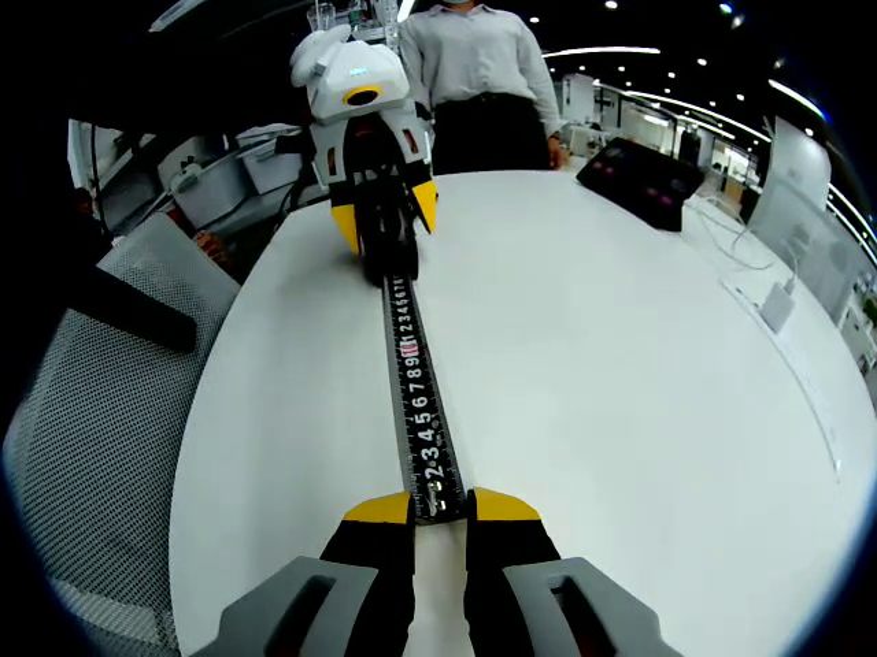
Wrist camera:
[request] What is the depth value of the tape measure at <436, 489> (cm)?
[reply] around 12 cm
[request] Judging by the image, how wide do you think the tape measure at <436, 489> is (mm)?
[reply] around 25 mm
